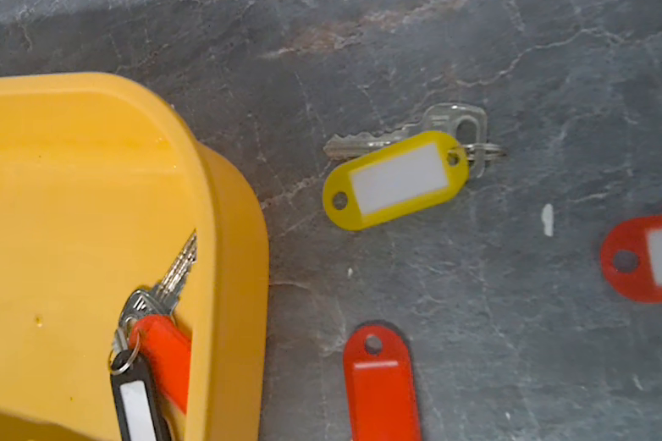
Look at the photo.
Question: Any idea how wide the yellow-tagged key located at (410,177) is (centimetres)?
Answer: 2.2

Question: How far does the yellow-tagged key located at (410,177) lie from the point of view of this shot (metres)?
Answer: 0.186

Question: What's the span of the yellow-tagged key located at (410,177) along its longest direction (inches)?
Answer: 1.9

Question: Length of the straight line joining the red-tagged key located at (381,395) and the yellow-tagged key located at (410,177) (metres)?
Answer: 0.067

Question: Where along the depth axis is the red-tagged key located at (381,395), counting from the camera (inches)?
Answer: 7.2

